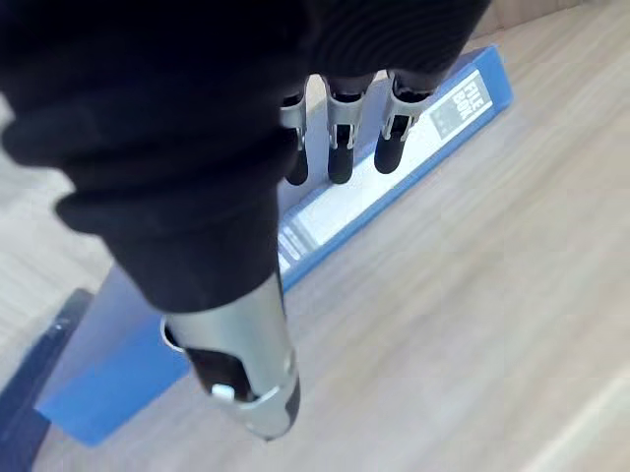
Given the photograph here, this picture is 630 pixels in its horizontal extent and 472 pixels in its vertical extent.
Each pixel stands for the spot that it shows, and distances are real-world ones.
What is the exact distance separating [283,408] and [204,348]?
2.4 cm

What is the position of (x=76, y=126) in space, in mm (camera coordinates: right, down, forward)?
(-28, -15, 37)

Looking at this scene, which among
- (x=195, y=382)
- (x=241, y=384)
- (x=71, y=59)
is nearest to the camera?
(x=71, y=59)

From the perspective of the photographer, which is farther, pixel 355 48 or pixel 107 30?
pixel 355 48

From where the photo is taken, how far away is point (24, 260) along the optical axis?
305 millimetres

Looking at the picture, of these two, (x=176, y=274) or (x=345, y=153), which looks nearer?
(x=176, y=274)

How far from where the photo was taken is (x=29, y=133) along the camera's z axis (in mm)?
40

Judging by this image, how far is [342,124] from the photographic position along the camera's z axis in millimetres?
154

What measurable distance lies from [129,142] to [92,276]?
36.4 centimetres

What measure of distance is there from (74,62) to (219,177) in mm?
20

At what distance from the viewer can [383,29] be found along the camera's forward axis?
59 millimetres

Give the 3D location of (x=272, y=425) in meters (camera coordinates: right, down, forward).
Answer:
(-0.007, 0.037, 0.063)

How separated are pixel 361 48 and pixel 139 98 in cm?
4.8

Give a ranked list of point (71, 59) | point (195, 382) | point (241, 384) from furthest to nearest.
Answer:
point (195, 382), point (241, 384), point (71, 59)

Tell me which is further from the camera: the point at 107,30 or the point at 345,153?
the point at 345,153

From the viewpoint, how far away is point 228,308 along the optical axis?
1.79 inches

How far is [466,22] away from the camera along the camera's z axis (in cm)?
6.4

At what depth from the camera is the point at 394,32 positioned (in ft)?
0.20

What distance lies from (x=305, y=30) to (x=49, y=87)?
37 millimetres

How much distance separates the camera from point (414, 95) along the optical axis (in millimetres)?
122

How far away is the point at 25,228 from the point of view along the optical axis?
0.30 m

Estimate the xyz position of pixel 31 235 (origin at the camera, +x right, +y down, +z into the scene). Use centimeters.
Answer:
(-27.6, -1.2, 30.2)
